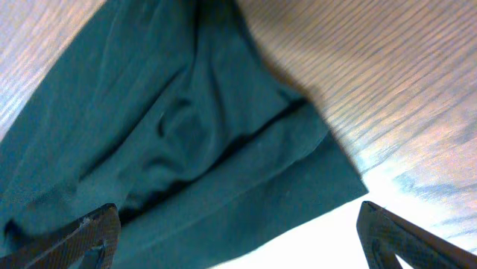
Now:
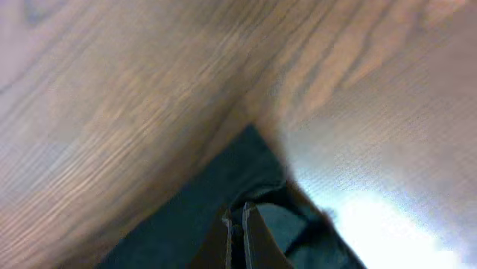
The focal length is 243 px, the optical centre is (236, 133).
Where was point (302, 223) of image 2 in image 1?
[281, 104]
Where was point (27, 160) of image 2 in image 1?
out of view
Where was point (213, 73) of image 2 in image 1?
out of view
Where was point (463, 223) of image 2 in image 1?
[460, 93]
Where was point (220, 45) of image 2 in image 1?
out of view
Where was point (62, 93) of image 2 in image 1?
out of view
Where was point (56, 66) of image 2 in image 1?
out of view
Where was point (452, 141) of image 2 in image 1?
out of view
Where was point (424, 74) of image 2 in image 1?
out of view
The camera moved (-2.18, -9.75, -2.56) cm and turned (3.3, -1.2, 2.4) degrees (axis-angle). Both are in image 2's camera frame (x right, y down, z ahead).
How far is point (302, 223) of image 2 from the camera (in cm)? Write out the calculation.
In image 1: (281, 104)
Lens distortion: small
Without the rotation = (281, 104) rotated by (-3.3, 1.2, -2.4) degrees = (285, 116)
Disparity in y = 116 - 223 = -107 px
Pixels from centre = 116 - 133 = -17 px
Depth = (focal length × move down - pixels from centre × move ahead) / disparity = (243 × (-9.75) - (-17) × (-2.56)) / (-107) = (-2369.25 - 43.52) / (-107) = -2412.77 / (-107) = 22.5 cm
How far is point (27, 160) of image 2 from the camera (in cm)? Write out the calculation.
In image 1: out of view, so can't triangulate
Estimated depth ≈ 29.3 cm
